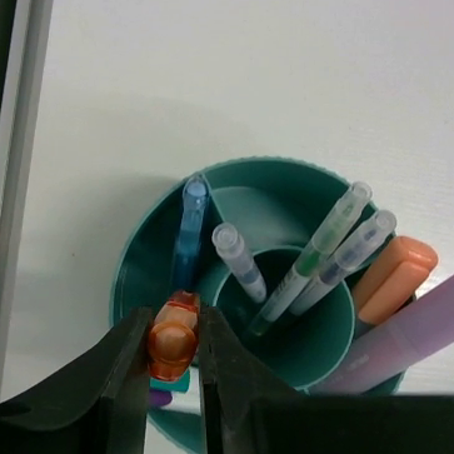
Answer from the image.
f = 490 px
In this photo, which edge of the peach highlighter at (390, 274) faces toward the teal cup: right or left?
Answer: left
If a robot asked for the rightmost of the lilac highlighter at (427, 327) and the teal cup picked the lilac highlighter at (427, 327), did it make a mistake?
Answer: no
